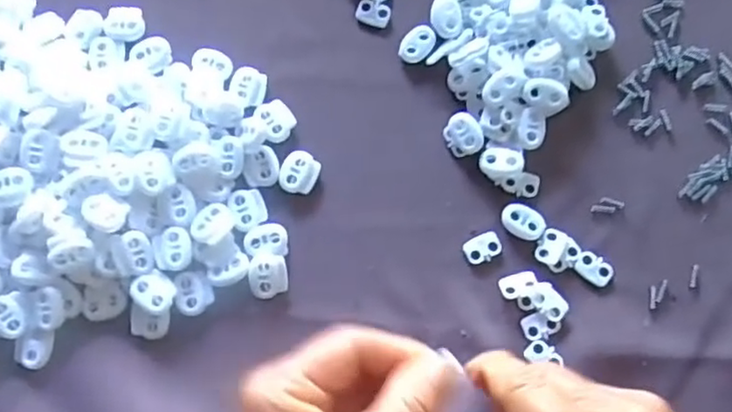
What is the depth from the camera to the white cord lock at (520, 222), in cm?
33.5
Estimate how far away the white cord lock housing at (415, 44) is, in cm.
35.3
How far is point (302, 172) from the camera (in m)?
0.340
